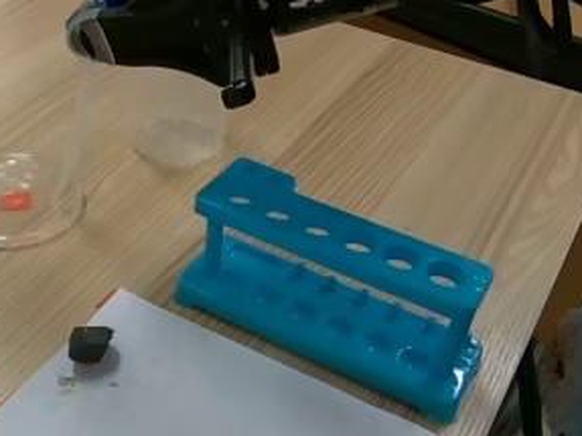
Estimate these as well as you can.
Need depth of point <351, 155> from the camera. A rough figure will do.

approx. 61 cm

What's the z-distance of point <410, 185> from the camera? A rough figure will do.

approx. 59 cm

what is distance of point <477, 112> to the camera
A rough figure will do.

approx. 69 cm

How far into the scene is point <321, 55>, counting from the camera? A rough figure will do.

approx. 74 cm

